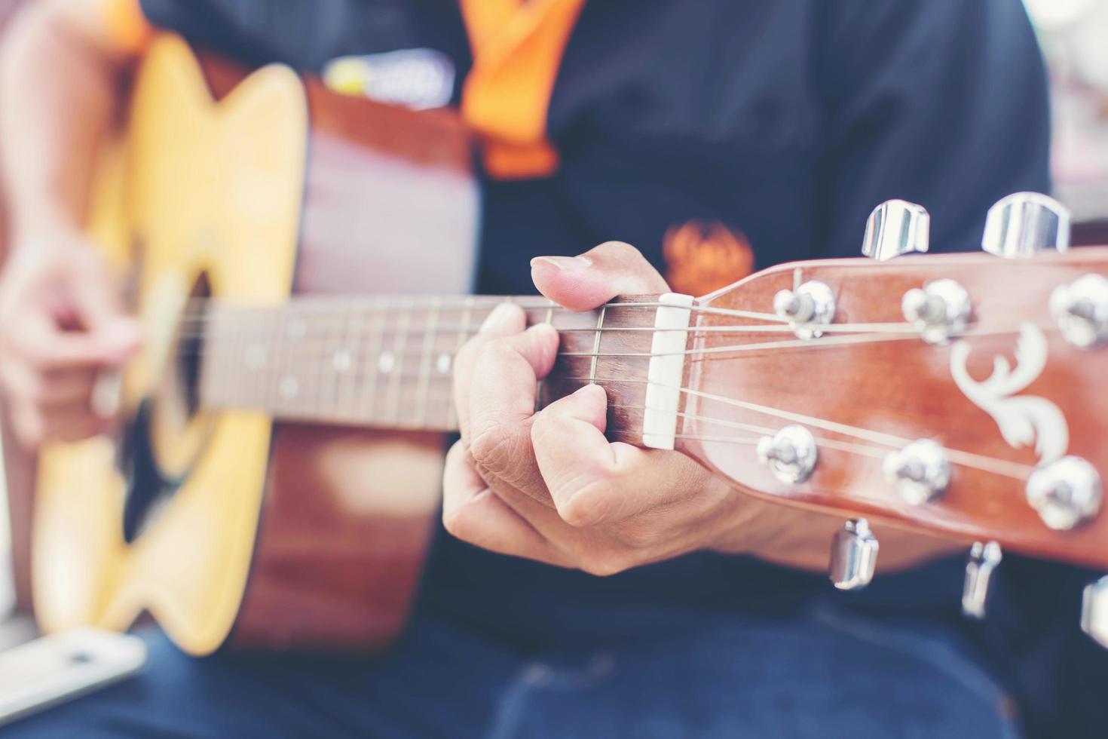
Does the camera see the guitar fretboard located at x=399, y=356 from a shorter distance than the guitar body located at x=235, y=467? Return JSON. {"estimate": true}
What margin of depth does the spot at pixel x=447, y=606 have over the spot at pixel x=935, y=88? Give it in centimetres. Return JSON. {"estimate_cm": 13.9}
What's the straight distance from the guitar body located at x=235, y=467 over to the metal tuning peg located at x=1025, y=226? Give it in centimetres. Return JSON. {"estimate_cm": 39.1}
